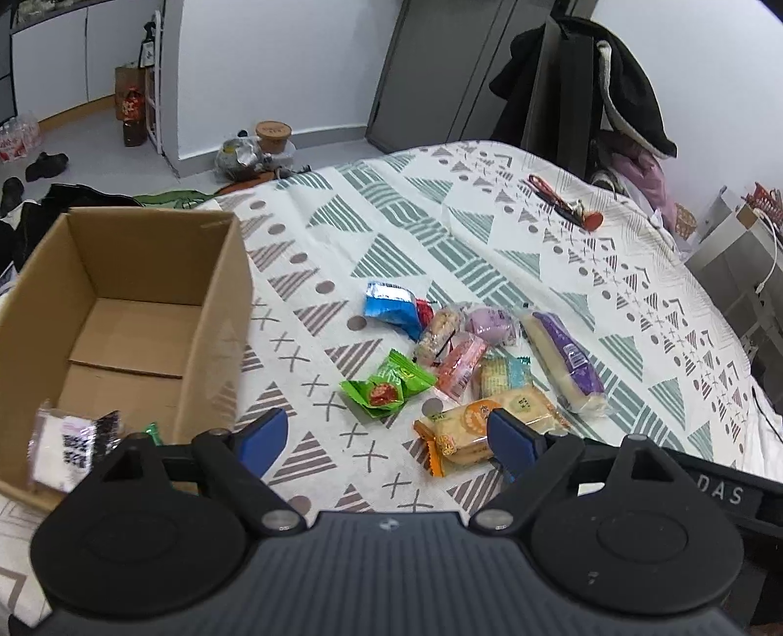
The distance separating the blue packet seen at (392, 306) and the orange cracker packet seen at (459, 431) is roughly 11.2cm.
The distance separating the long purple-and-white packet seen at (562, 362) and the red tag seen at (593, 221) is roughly 36.4cm.
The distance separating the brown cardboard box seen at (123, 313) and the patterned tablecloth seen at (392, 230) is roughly 28.6cm.
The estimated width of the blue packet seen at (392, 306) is 3.1cm.
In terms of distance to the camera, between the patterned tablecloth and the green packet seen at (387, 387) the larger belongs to the patterned tablecloth.
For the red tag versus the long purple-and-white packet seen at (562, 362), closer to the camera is the long purple-and-white packet.
